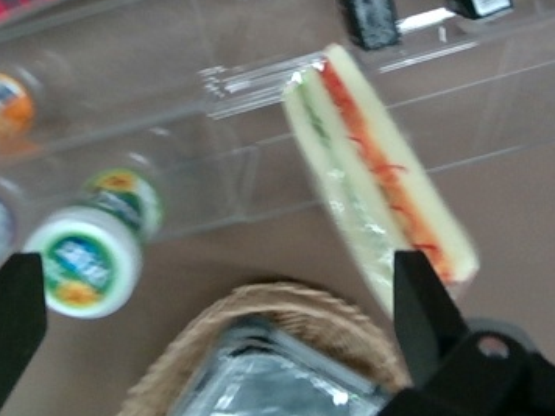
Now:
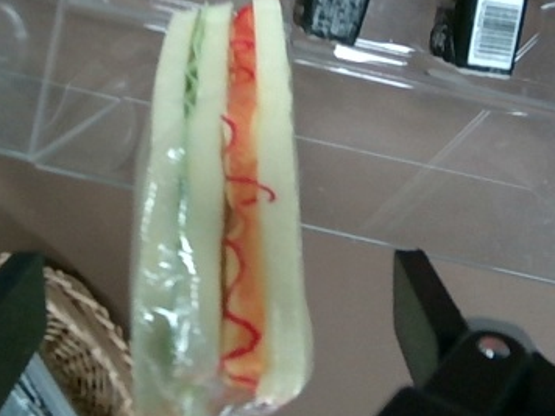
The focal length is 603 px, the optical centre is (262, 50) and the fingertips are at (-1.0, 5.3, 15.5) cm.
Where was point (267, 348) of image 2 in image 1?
[444, 252]
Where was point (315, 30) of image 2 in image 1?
[371, 46]
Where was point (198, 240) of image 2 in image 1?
[376, 214]
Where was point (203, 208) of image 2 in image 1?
[368, 195]
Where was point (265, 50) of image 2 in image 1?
[350, 82]
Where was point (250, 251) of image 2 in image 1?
[408, 206]
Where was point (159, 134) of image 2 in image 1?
[318, 166]
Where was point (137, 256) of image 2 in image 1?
[346, 240]
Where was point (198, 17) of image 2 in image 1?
[299, 84]
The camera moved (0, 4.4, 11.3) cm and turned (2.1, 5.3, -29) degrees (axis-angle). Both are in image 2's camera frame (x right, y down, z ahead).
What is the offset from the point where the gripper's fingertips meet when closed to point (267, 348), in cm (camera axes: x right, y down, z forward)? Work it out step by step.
Match in image 1: (444, 252)
Lens distortion: small
Without the rotation = (444, 252) rotated by (-2.1, -5.3, 29) degrees = (264, 322)
Shift in y = 322 - 348 = -26 px
Pixels from centre = 322 - 50 = 272 px
Depth = (focal length * move down - pixels from centre * move ahead) / shift = (603 * 4.4 - 272 * 11.3) / (-26) = (2653.2 - 3073.6) / (-26) = -420.4 / (-26) = 16.2 cm
Right of the camera = (x - centre x) * depth / focal length = (267 - 262) * 16.2 / 603 = 0.1 cm
Down from the camera = (y - centre y) * depth / focal length = (348 - 50) * 16.2 / 603 = 8.0 cm
Offset = (right, down, depth) - fingertips = (0.1, 8.0, 16.2) - (-1.0, 5.3, 15.5) = (1.1, 2.7, 0.7) cm
Between the fingers? no
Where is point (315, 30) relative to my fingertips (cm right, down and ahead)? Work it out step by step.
Match in image 1: (371, 46)
Lens distortion: small
Without the rotation = (371, 46) rotated by (-2.1, -5.3, 29) degrees = (300, 106)
Shift in y = 106 - 30 = 76 px
Pixels from centre = 106 - 50 = 56 px
Depth = (focal length * move down - pixels from centre * move ahead) / shift = (603 * 4.4 - 56 * 11.3) / 76 = (2653.2 - 632.8) / 76 = 2020.4 / 76 = 26.6 cm
Right of the camera = (x - centre x) * depth / focal length = (315 - 262) * 26.6 / 603 = 2.3 cm
Down from the camera = (y - centre y) * depth / focal length = (30 - 50) * 26.6 / 603 = -0.9 cm
Offset = (right, down, depth) - fingertips = (2.3, -0.9, 26.6) - (-1.0, 5.3, 15.5) = (3.3, -6.2, 11.1) cm
Between the fingers? no
